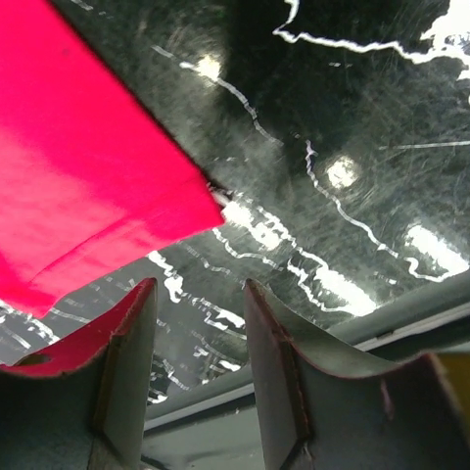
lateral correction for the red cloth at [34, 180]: left
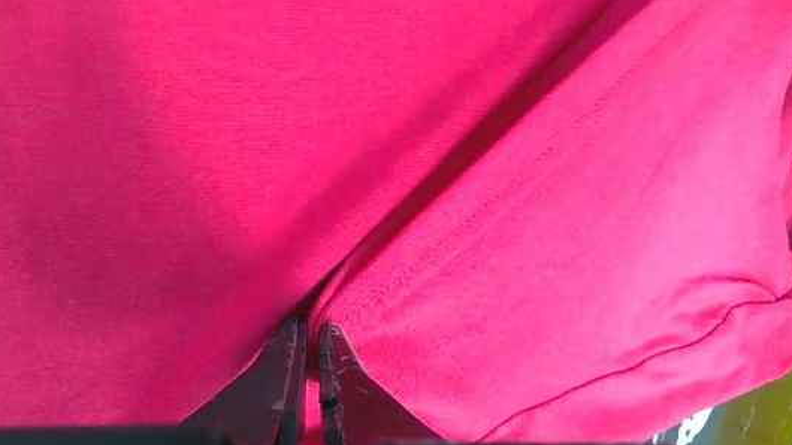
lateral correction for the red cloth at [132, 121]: left
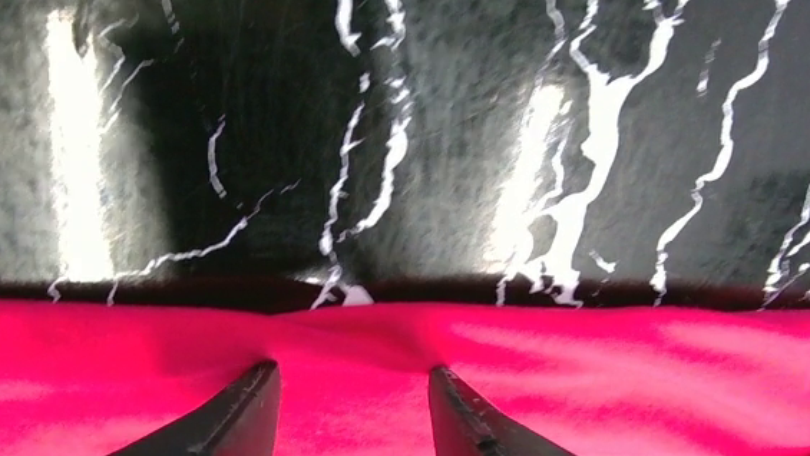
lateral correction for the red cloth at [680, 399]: right
